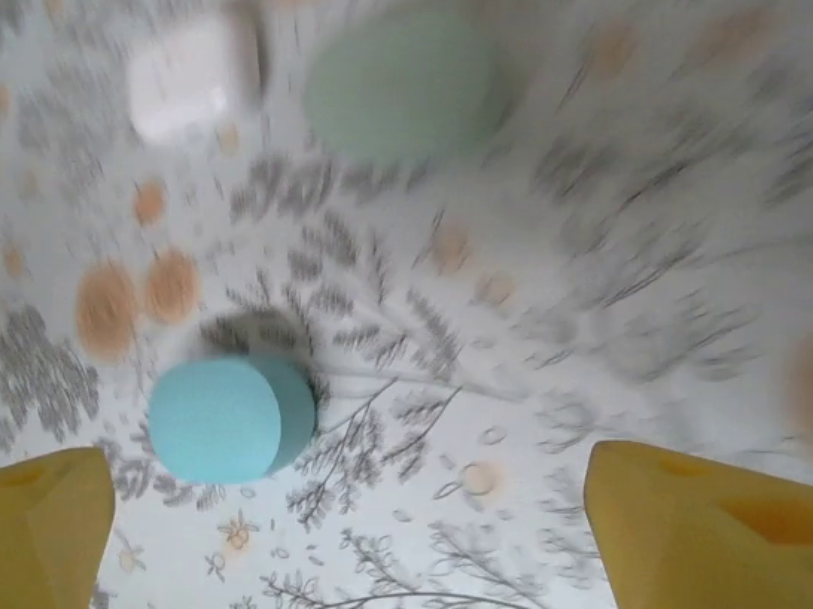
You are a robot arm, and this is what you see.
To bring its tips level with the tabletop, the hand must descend 8.4cm.
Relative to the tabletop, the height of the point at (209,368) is 2.5cm.
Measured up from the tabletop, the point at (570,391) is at 0.0cm.
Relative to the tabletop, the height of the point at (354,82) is 2.1cm.
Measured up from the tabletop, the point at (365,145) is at 1.9cm.
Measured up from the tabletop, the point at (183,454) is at 2.5cm.
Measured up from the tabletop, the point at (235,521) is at 0.0cm.
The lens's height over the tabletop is 16.7cm.
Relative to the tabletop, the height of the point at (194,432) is 2.5cm.
